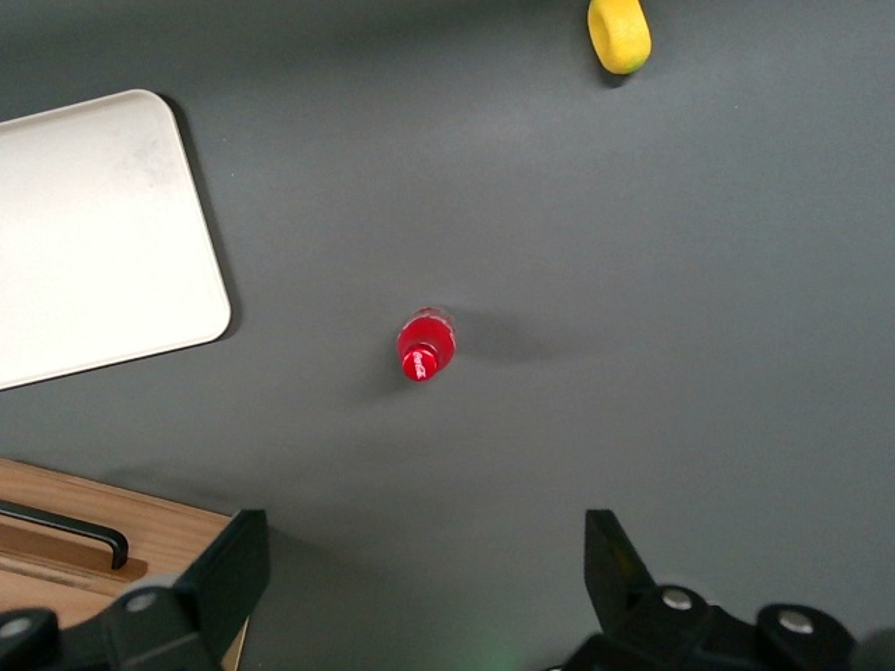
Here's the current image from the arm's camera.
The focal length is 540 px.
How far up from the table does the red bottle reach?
Around 18.1 cm.

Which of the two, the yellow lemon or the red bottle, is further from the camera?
The yellow lemon.

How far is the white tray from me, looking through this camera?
Around 58.7 cm.

